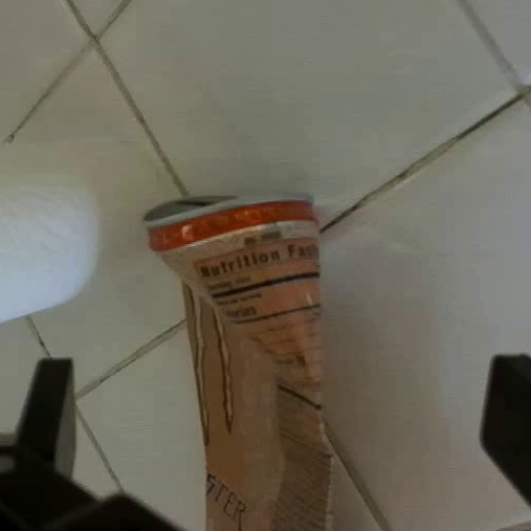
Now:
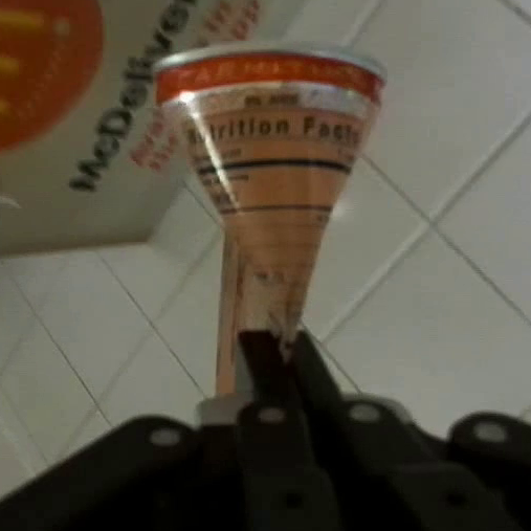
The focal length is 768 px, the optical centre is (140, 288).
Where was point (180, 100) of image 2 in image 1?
moved
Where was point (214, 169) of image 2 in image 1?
moved
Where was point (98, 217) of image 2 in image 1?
out of view
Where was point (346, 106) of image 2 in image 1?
moved
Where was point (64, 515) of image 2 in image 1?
on the gripper
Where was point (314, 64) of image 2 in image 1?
moved
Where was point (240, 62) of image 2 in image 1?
moved
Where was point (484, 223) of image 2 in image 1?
out of view
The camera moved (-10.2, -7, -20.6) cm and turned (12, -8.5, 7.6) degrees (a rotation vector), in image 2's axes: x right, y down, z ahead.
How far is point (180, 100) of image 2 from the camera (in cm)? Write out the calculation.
Same point in image 1: it moved, so can't triangulate
Estimated depth ~ 15.1 cm
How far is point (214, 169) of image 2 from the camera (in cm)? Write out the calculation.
Same point in image 1: it moved, so can't triangulate
Estimated depth ~ 15.1 cm
